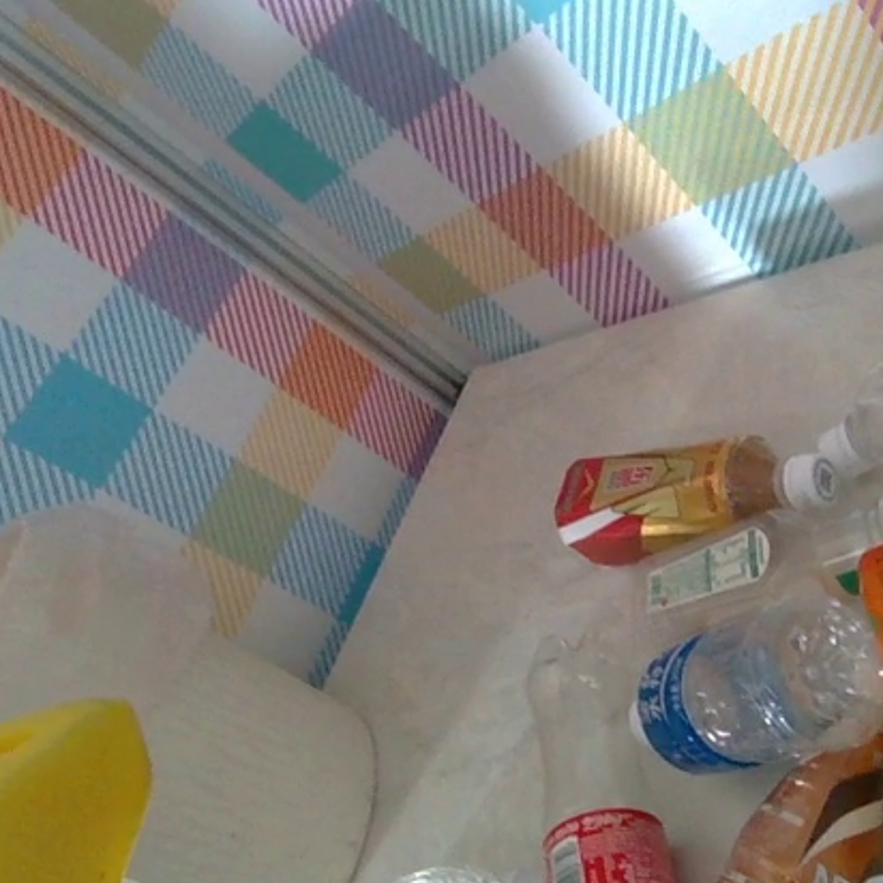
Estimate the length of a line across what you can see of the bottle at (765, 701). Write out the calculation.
True size ≈ 6.4 cm
Opposite edges: (725, 624), (796, 761)
Size in pixels = √((796 − 725)² + (761 − 624)²) = 154 px
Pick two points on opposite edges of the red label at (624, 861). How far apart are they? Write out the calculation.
True size ≈ 5.9 cm
Opposite edges: (546, 874), (669, 855)
Size in pixels = √((669 − 546)² + (874 − 855)²) = 124 px
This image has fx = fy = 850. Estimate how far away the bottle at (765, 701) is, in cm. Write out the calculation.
Distance from the camera = focal length × true size ÷ size in pixels = 850 × 6.4 ÷ 154 = 35.3 cm
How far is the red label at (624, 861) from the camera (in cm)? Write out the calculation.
Distance from the camera = focal length × true size ÷ size in pixels = 850 × 5.9 ÷ 124 = 40.4 cm
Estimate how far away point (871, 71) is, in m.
0.490
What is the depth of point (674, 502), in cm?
49.0
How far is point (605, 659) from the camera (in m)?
0.504
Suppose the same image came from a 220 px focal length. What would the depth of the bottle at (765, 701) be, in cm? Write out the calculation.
Distance from the camera = focal length × true size ÷ size in pixels = 220 × 6.4 ÷ 154 = 9.1 cm
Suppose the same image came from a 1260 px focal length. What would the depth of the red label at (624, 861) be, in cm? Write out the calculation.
Distance from the camera = focal length × true size ÷ size in pixels = 1260 × 5.9 ÷ 124 = 60.0 cm
